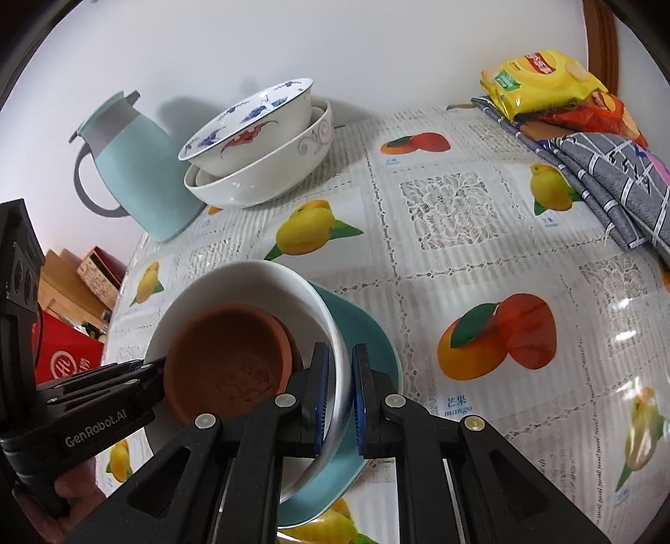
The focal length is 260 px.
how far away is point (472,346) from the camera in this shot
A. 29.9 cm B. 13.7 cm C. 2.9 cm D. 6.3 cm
B
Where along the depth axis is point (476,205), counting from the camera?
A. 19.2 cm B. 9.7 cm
A
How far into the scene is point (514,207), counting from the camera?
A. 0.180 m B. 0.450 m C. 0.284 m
A
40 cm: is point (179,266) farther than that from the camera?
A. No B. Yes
A
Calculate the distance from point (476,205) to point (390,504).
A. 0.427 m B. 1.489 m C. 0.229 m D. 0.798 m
C
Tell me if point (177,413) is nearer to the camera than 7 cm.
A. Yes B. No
B
